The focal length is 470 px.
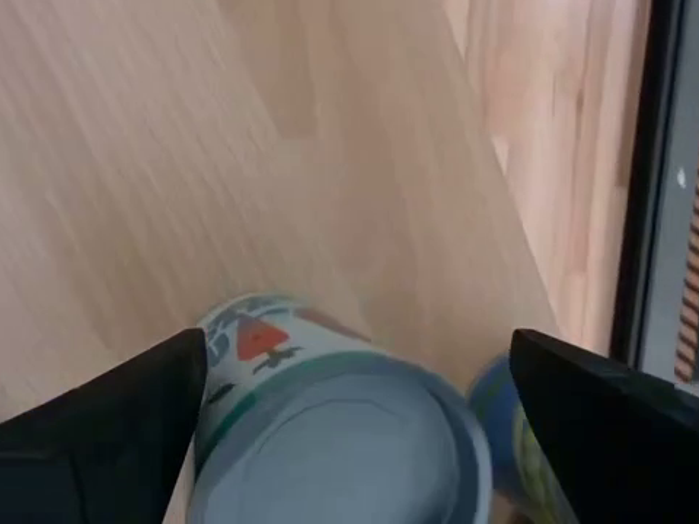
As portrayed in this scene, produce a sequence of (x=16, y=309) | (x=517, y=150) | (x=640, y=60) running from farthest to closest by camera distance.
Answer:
(x=640, y=60), (x=517, y=150), (x=16, y=309)

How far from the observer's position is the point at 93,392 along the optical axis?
0.230ft

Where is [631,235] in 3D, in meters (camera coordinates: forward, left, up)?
(0.433, -0.250, 0.024)

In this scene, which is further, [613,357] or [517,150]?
[613,357]

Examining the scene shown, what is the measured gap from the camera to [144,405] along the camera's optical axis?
73mm

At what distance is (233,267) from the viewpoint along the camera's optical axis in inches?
6.41

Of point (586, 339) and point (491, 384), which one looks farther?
point (586, 339)

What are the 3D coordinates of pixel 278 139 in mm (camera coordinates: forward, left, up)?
(165, 25, 43)

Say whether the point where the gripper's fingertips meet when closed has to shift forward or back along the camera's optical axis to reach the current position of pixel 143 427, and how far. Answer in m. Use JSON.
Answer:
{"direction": "back", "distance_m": 0.036}

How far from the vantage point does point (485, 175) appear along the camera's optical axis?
198mm

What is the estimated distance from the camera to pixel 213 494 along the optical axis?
0.09m

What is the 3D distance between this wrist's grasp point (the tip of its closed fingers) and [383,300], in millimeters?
77

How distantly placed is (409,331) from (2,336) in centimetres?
14.1

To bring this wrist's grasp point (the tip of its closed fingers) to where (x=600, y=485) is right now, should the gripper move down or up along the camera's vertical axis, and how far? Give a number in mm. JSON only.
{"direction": "down", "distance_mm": 19}

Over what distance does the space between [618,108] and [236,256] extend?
15.59 inches

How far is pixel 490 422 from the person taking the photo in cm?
19.0

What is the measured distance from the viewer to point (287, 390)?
8.9 cm

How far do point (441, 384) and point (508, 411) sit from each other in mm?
100

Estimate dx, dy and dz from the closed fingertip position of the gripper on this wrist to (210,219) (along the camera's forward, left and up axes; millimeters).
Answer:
(49, 51, 34)

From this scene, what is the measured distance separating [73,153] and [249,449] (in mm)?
110

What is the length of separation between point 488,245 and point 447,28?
0.286 ft

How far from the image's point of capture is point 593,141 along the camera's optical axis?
1.358 ft

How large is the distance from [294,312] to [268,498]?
51 mm

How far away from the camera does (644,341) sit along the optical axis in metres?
0.43

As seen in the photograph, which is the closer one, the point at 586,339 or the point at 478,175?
the point at 478,175

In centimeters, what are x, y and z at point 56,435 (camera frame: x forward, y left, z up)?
(5.8, 3.7, -2.2)

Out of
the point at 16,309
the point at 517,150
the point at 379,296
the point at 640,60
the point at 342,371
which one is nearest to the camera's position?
the point at 342,371
